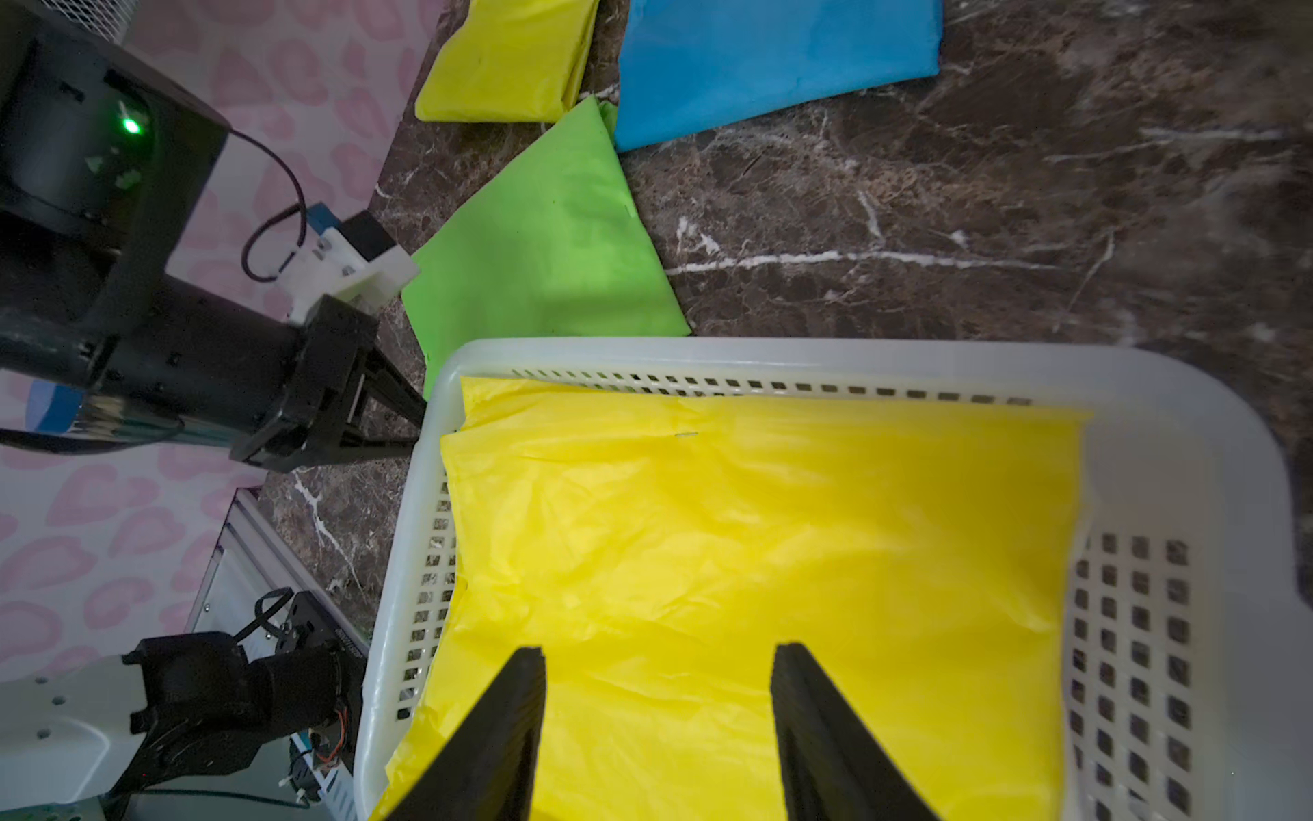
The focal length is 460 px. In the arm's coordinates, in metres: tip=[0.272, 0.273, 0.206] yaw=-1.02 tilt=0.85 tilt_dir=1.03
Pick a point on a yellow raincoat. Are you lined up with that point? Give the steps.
Yellow raincoat: at (747, 525)
Where the gripper would land if lowered vertically: (779, 612)
Error right in the picture ≈ -0.011 m
Error up in the picture ≈ 0.032 m
Picture right, in the arm's axes = (cos(yaw), sin(yaw)) = (cos(-1.02), sin(-1.02)) = (0.523, -0.852)
Picture up, in the arm's axes = (-sin(yaw), cos(yaw)) = (0.852, 0.523)
Move = error right × picture right + error up × picture up = -0.011 × (0.523, -0.852) + 0.032 × (0.852, 0.523) = (0.022, 0.026) m
New position = tip + move = (0.272, 0.273) + (0.022, 0.026) = (0.294, 0.299) m
Length of the move = √(0.022² + 0.026²) = 0.034 m
Lined up (within 0.02 m)? 0.034 ≥ 0.02, so no
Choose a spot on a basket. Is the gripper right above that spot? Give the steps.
Basket: at (782, 352)
Where the gripper would land if lowered vertically: (779, 612)
Error right in the picture ≈ 0.015 m
Error up in the picture ≈ 0.094 m
Picture right, in the arm's axes = (cos(yaw), sin(yaw)) = (cos(-1.02), sin(-1.02)) = (0.523, -0.852)
Picture up, in the arm's axes = (-sin(yaw), cos(yaw)) = (0.852, 0.523)
Move = error right × picture right + error up × picture up = 0.015 × (0.523, -0.852) + 0.094 × (0.852, 0.523) = (0.088, 0.036) m
New position = tip + move = (0.272, 0.273) + (0.088, 0.036) = (0.360, 0.309) m
Length of the move = √(0.088² + 0.036²) = 0.095 m
Lined up (within 0.02 m)? 0.095 ≥ 0.02, so no
